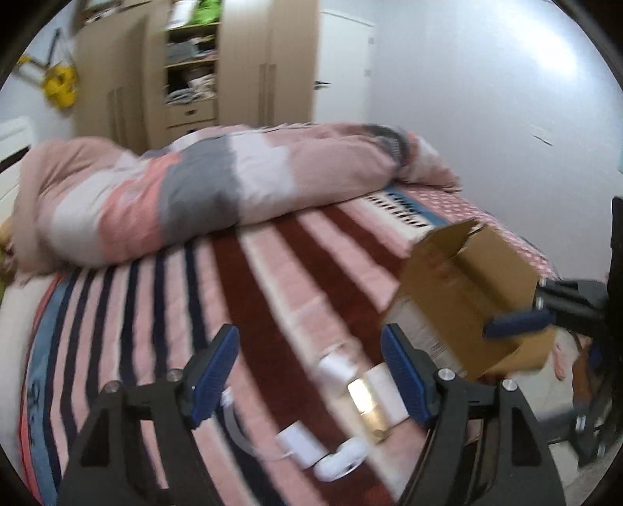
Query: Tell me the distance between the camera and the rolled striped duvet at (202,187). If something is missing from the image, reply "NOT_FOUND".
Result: 0.459 m
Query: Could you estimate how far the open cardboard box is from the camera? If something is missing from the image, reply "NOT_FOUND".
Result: 0.183 m
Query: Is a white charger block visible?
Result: yes
